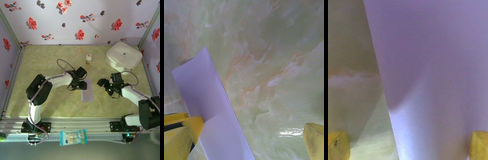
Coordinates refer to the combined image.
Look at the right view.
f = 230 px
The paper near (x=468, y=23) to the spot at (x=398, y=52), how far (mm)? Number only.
30
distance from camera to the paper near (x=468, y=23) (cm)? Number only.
8.8
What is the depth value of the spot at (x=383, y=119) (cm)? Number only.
9.7
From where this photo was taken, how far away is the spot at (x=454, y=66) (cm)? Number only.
9.3
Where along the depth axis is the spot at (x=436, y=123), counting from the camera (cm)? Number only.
10.0
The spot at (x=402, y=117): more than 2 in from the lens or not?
Yes
